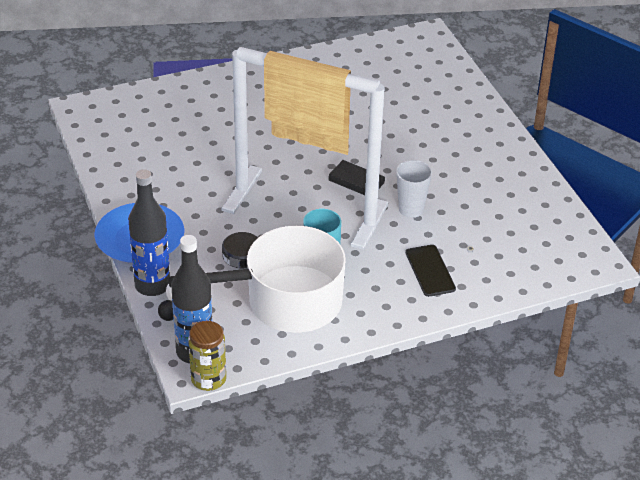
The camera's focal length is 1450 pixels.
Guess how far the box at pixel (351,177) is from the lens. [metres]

3.27 metres

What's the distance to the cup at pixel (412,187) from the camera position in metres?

3.14 metres

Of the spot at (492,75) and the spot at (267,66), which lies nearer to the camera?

the spot at (267,66)

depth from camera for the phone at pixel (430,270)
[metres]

3.08 metres

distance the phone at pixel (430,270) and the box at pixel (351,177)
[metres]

0.33 metres

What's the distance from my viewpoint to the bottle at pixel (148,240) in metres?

2.91 metres

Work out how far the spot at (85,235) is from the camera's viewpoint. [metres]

4.47 metres

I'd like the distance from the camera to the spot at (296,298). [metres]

2.88 metres

